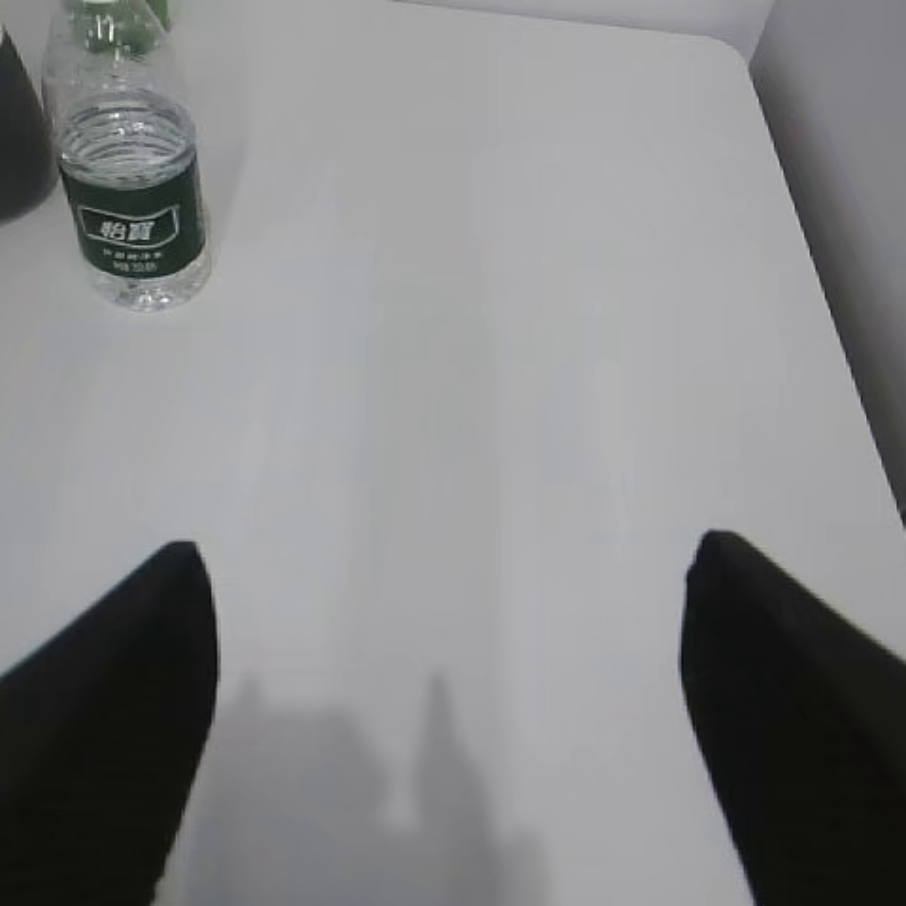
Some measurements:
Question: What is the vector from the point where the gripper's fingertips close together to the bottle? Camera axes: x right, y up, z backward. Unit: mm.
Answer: [-137, 156, -242]

